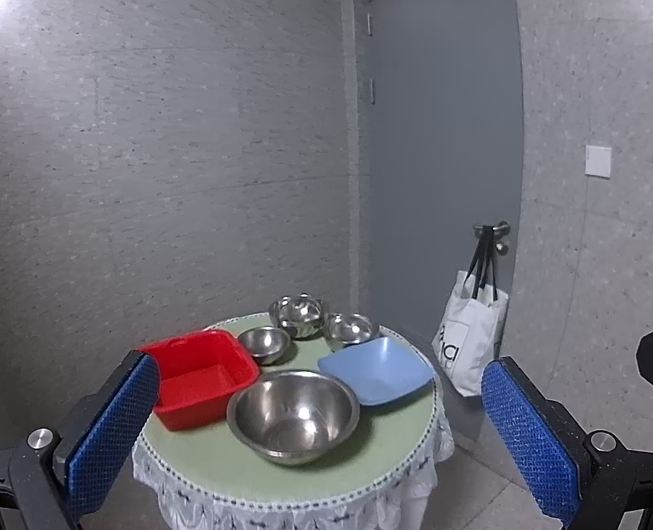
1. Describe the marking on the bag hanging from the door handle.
Dark lettering
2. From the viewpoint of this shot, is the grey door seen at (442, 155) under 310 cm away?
yes
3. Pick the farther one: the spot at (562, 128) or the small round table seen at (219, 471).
spot at (562, 128)
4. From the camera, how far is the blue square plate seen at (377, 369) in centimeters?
80.8
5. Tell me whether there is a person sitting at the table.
No, nobody is there.
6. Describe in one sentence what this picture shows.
Two blue-padded gripper fingers frame a round, cloth-covered table holding metal bowls, a red tub and a blue dish, with a grey door and a hanging bag behind it.
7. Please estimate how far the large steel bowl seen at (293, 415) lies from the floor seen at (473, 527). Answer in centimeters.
119.6
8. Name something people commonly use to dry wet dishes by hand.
A dish towel
